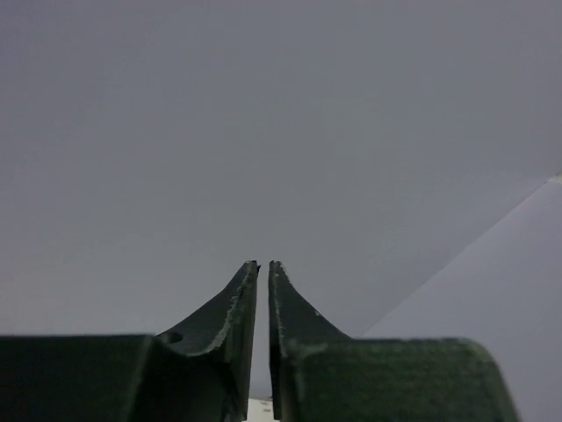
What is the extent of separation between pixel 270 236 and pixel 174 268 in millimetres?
171

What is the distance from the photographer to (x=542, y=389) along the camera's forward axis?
2.104ft

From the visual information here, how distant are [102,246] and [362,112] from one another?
1.445 ft

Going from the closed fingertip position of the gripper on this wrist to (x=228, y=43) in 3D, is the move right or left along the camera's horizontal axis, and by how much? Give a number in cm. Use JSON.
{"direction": "left", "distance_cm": 6.0}

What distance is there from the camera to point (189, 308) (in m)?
0.646

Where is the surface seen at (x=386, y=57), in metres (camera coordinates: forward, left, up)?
(0.481, -0.142, 0.220)

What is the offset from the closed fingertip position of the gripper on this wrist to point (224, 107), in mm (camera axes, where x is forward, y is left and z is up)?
(296, 73, 162)

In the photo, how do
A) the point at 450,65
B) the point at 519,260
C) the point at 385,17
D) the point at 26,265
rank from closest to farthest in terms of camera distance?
1. the point at 385,17
2. the point at 26,265
3. the point at 450,65
4. the point at 519,260

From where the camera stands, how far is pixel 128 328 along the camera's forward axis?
0.626 m

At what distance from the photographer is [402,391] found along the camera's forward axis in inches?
1.22

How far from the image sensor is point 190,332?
0.079m

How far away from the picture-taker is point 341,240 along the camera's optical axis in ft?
2.223

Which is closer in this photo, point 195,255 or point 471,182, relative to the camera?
point 195,255

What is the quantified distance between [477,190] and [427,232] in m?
0.138

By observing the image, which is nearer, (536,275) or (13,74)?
(13,74)

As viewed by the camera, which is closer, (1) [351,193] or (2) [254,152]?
(2) [254,152]

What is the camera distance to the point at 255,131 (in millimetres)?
479

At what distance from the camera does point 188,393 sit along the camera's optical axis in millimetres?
50

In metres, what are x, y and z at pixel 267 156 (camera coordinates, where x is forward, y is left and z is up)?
(0.510, 0.028, 0.084)

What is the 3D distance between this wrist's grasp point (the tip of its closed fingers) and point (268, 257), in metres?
0.490

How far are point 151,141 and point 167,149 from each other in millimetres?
21

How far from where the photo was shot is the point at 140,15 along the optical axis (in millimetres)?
357

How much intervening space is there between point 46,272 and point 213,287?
0.262m

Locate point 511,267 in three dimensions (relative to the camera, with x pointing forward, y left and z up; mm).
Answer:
(769, -511, -123)

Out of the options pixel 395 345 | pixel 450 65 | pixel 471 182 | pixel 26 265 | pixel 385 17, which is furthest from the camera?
pixel 471 182

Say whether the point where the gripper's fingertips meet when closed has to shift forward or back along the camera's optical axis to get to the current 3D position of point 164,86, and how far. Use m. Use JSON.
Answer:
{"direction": "forward", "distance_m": 0.257}
